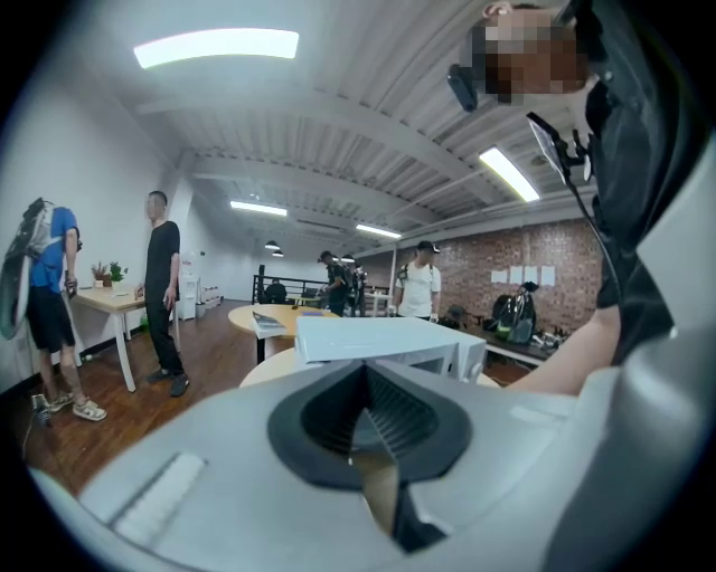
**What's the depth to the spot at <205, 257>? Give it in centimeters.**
307.8

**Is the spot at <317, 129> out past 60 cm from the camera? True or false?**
true

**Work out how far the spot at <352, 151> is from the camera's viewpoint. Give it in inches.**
78.6

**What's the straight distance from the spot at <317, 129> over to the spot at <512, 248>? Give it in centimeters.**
344.2

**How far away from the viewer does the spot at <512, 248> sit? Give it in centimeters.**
223.8

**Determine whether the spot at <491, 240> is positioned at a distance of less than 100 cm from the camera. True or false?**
false

